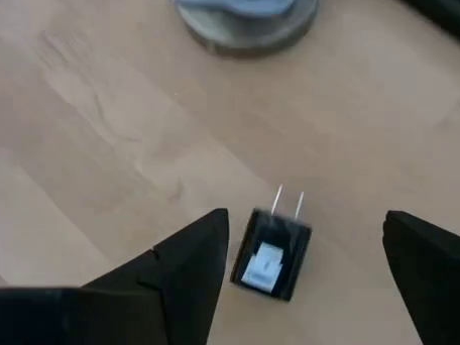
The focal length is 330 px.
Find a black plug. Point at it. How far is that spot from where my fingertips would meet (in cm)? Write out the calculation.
Where the fingertips would meet: at (305, 219), depth ≈ 10.9 cm
Black plug: at (271, 256), depth ≈ 15.4 cm
Forward = object depth - fingertip depth = 15.4 - 10.9 = 4.5 cm
Right of the fingertips ≈ -1.2 cm
Down from the fingertips ≈ 2.5 cm
Total distance = √(forward² + right² + down²) = √(4.5² + (-1.2)² + 2.5²) = 5.3 cm
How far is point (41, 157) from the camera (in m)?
0.198
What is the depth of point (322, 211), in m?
0.190
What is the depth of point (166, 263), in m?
0.066
